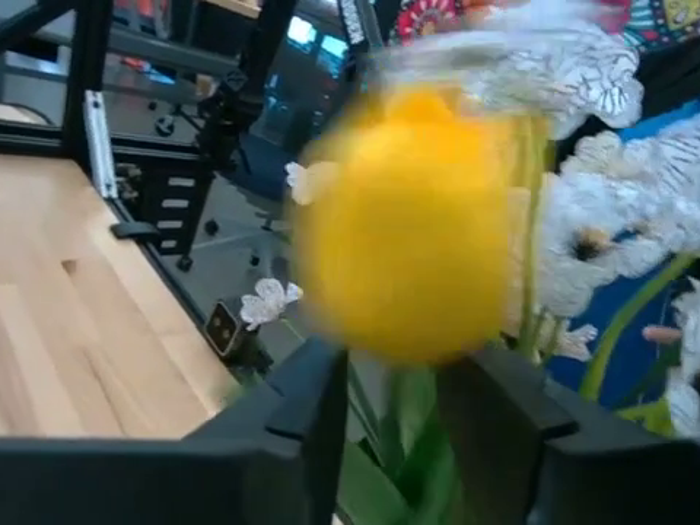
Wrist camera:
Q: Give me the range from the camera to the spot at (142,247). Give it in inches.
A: 23.0 inches
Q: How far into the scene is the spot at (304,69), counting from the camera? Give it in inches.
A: 90.8 inches
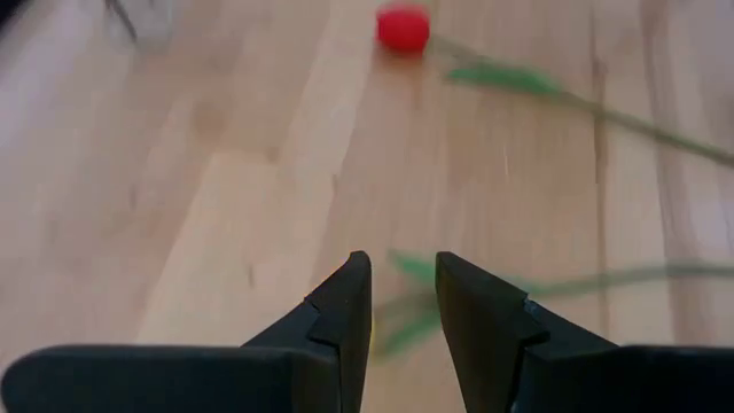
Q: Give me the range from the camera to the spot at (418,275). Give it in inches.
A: 9.6 inches
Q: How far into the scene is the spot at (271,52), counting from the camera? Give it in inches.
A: 12.3 inches
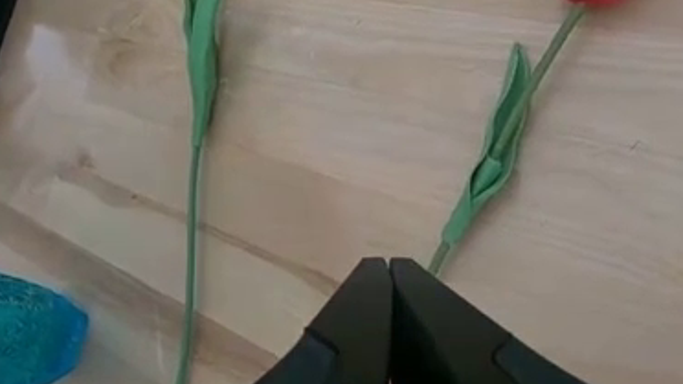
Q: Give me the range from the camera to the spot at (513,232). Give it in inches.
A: 9.9 inches
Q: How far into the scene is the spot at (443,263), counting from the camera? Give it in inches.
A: 10.4 inches
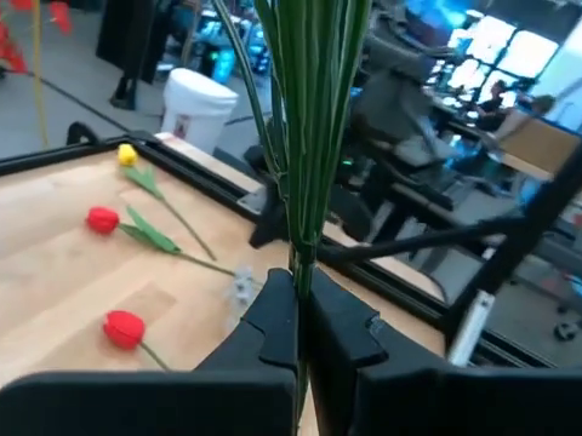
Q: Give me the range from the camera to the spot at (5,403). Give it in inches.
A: 1.3 inches
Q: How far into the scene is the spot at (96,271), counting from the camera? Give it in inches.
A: 19.4 inches
